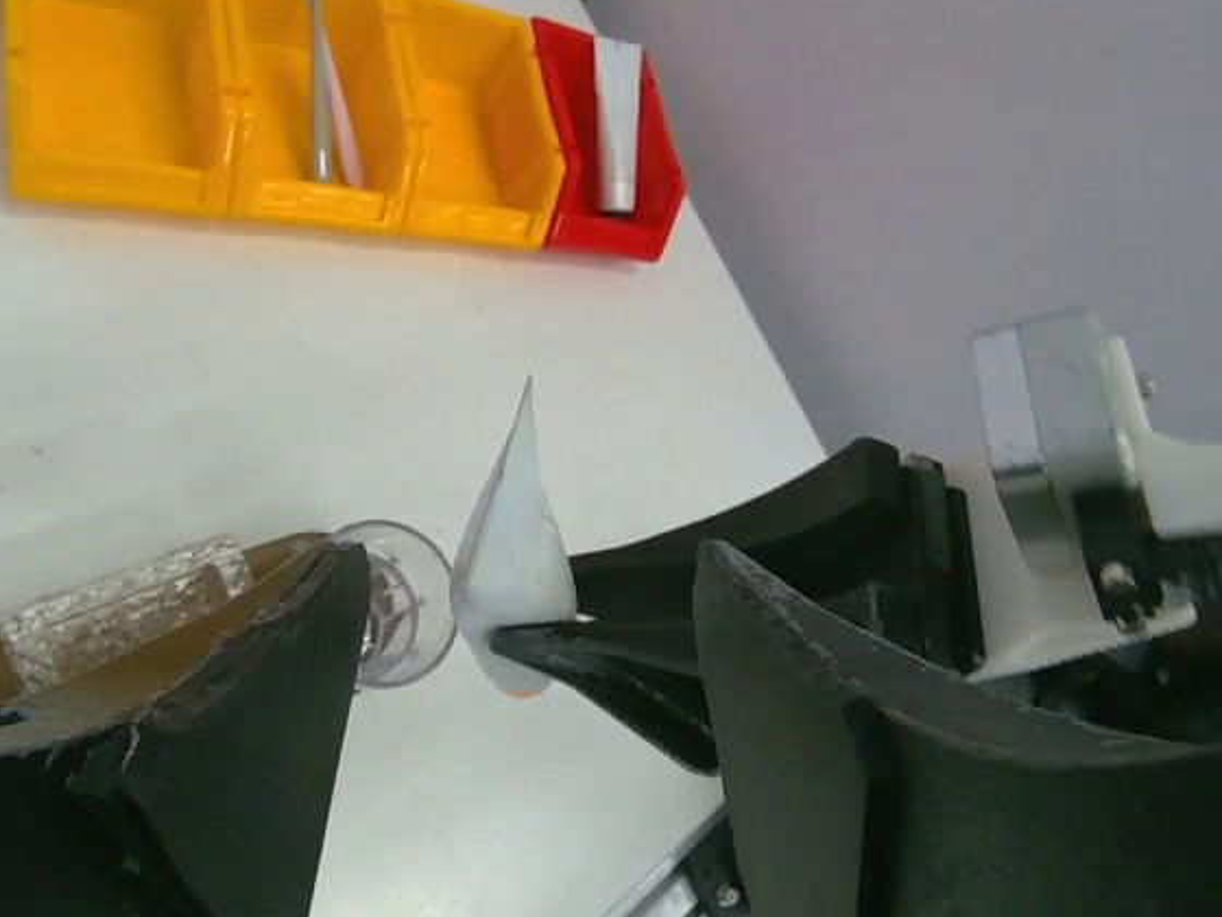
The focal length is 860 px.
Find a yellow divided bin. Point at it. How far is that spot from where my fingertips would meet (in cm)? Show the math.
Where the fingertips would meet: at (525, 557), depth: about 14.9 cm
Yellow divided bin: at (118, 64), depth: about 56.1 cm
Forward = object depth - fingertip depth = 56.1 - 14.9 = 41.2 cm
Right of the fingertips: about -26.9 cm
Down from the fingertips: about -27.6 cm
Straight-line distance = sqrt(forward^2 + right^2 + down^2) = sqrt(41.2^2 + (-26.9)^2 + (-27.6)^2) = 56.4 cm
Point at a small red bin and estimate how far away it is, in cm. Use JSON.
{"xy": [638, 236], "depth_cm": 70.9}
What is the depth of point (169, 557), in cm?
38.7
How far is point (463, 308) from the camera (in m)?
0.65
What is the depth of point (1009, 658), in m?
0.19
